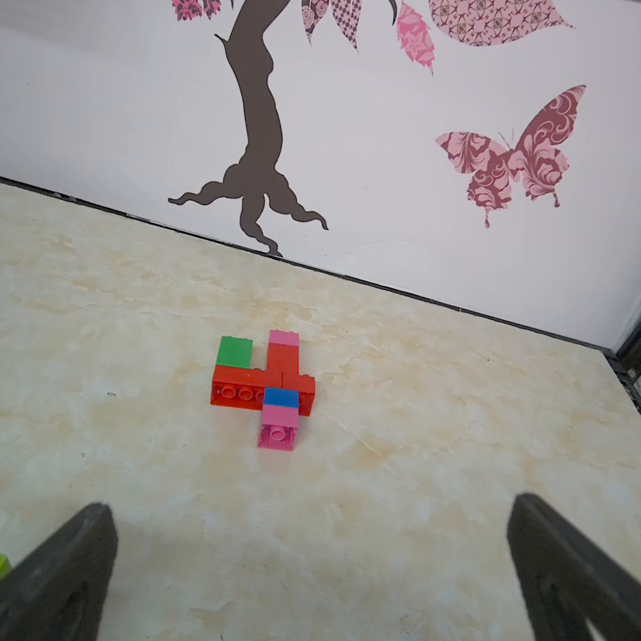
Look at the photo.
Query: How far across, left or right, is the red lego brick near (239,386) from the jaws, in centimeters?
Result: Left by 7.1 cm.
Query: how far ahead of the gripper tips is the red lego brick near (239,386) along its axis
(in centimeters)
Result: 24.3 cm.
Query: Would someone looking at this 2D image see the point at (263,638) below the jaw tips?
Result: Yes.
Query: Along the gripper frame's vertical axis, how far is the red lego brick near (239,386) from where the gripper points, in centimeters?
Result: Down by 15.9 cm.
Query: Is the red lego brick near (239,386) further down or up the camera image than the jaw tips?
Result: Up.
